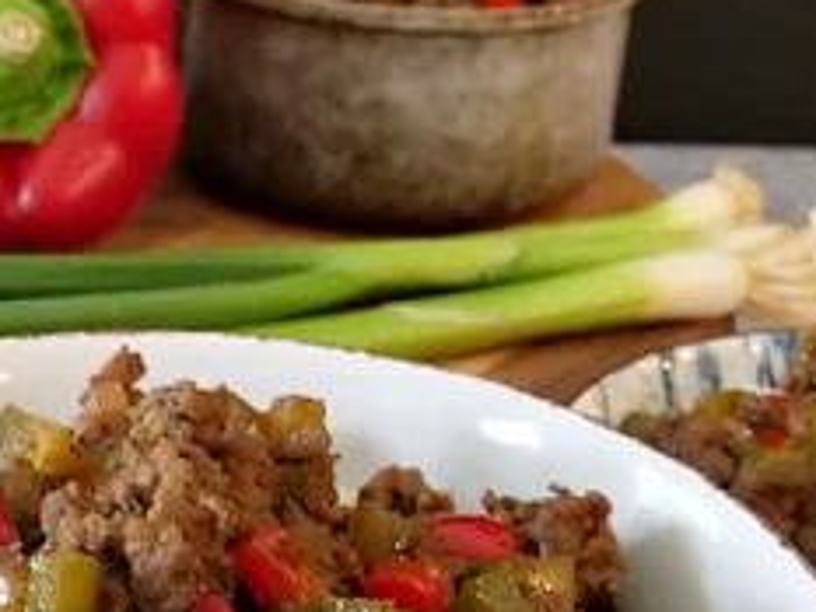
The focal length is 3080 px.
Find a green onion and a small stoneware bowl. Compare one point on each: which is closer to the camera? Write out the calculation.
Green onion: pixel (99, 274), depth: about 47.7 cm
Small stoneware bowl: pixel (397, 96), depth: about 55.3 cm
Compare the depths: 47.7 < 55.3
Closer to the camera: green onion
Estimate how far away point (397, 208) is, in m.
0.567
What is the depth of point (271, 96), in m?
0.562
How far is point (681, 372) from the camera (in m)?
0.463
